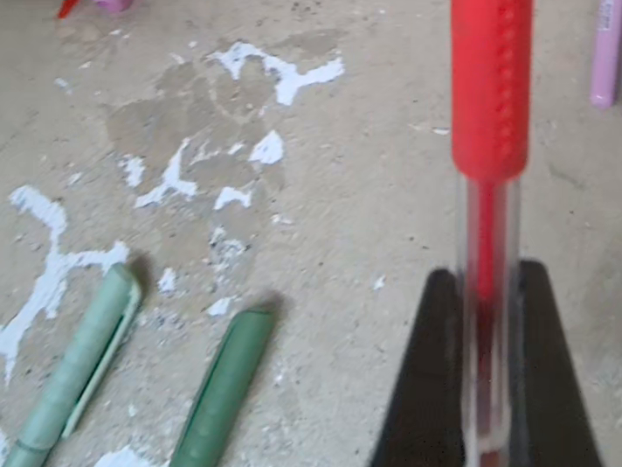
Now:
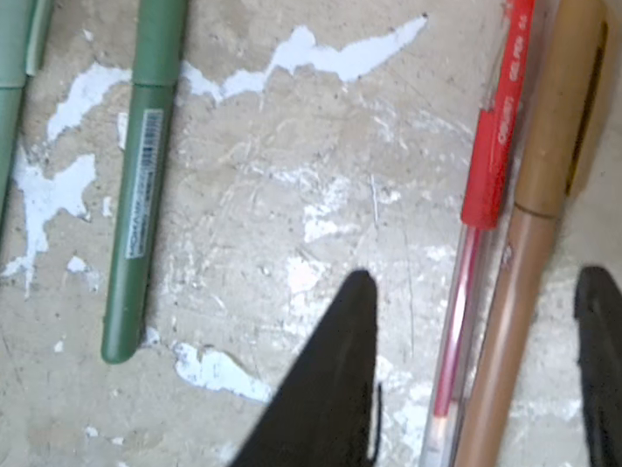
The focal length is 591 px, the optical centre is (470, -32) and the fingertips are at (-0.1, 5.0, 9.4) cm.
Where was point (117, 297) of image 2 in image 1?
out of view
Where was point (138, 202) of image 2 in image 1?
out of view
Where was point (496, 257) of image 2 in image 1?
out of view
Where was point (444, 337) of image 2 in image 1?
out of view
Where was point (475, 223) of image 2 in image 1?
out of view
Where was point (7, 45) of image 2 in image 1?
[54, 404]
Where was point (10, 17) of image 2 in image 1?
[70, 373]
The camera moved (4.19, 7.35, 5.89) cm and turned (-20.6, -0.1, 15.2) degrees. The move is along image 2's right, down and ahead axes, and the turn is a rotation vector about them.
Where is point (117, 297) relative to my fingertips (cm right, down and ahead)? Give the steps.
Same point in image 1: out of view, so can't triangulate
Depth by eye: about 18.1 cm
Right of the camera: about -10.8 cm
Down from the camera: about 9.4 cm
From the fingertips = (right, down, depth) - fingertips = (-10.8, 9.4, 18.1) - (-0.1, 5.0, 9.4) = (-10.7, 4.4, 8.7) cm
If I closed now, would that point be between the fingertips? no
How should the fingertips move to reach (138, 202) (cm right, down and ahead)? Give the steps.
Same point in image 1: out of view, so can't triangulate
Depth by eye: about 18.3 cm
Right of the camera: about -10.3 cm
Down from the camera: about 6.8 cm
From the fingertips = (right, down, depth) - fingertips = (-10.3, 6.8, 18.3) - (-0.1, 5.0, 9.4) = (-10.2, 1.8, 8.9) cm
If I closed now, would that point be between the fingertips? no
